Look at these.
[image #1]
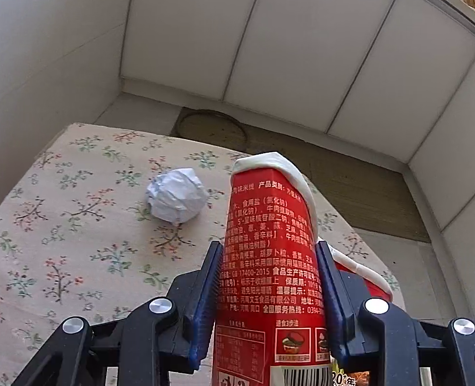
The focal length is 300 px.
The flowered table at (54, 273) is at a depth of twenty-nine centimetres.
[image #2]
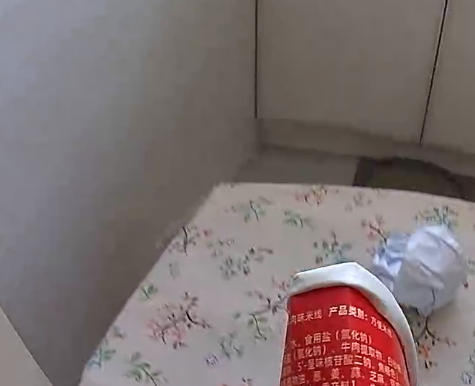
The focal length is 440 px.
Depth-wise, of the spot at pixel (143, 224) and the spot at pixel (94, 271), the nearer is the spot at pixel (94, 271).
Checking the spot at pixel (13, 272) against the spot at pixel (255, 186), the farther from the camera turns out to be the spot at pixel (255, 186).
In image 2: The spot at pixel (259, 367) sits thirty-two centimetres from the camera.
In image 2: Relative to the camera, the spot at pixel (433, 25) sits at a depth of eighty-two centimetres.
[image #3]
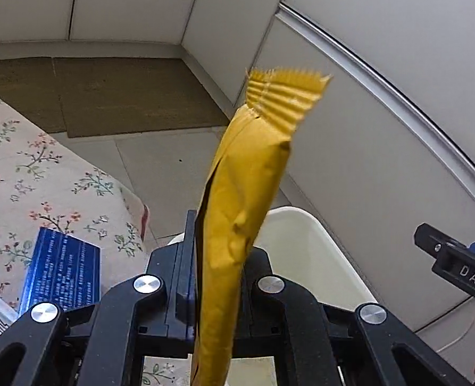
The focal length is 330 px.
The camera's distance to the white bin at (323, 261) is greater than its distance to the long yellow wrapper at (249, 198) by thirty-seven centimetres.
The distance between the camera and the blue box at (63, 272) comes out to twenty-one centimetres.
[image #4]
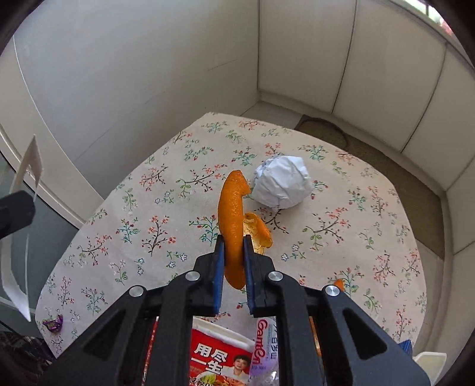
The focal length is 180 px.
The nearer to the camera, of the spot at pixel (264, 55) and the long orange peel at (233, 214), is the long orange peel at (233, 214).
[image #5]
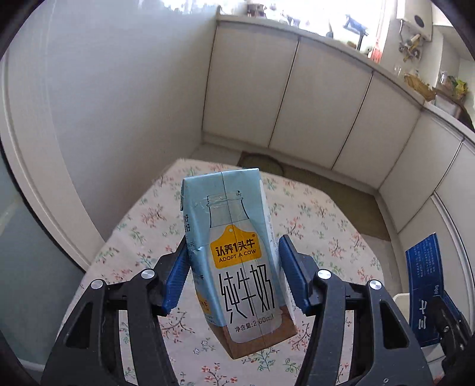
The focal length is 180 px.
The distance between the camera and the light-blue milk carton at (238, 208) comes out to eleven centimetres.
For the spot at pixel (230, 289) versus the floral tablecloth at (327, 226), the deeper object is the floral tablecloth at (327, 226).
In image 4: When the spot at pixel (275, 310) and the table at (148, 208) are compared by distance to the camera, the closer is the spot at pixel (275, 310).
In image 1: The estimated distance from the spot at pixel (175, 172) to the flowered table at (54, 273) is nineteen centimetres.
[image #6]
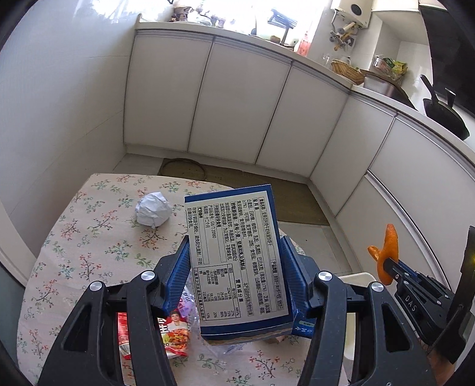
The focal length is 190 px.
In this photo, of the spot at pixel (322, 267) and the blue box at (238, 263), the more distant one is the spot at pixel (322, 267).
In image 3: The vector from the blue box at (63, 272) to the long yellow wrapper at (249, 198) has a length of twenty-one centimetres.
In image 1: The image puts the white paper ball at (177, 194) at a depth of thirty-five centimetres.
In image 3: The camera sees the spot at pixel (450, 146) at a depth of forty-five centimetres.
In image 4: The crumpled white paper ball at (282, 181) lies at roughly twenty centimetres from the camera.
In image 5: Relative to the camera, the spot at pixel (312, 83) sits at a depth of seventy centimetres.
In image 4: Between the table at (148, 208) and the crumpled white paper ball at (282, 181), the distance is twenty centimetres.
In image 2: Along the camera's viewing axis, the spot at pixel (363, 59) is ninety-two centimetres out.
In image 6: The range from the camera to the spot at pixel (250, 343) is twenty-three centimetres.
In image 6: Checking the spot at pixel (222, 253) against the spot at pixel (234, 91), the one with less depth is the spot at pixel (222, 253).
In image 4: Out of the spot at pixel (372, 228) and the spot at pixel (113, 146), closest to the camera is the spot at pixel (372, 228).
